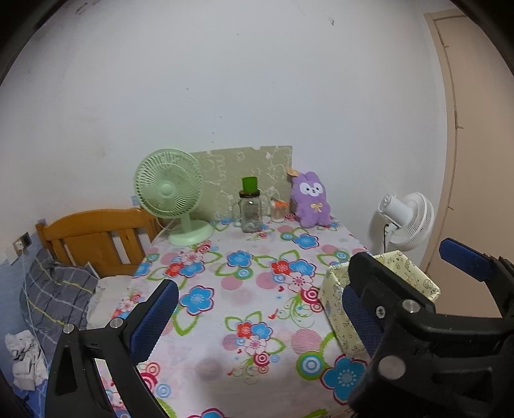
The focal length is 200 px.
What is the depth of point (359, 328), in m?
0.077
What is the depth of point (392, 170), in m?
0.811
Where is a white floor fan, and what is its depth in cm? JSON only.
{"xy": [411, 216], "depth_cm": 69.0}
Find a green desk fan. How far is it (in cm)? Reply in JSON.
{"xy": [168, 182], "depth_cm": 49.4}
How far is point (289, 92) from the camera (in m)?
0.626
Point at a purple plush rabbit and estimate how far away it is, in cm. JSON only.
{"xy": [313, 209], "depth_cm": 68.5}
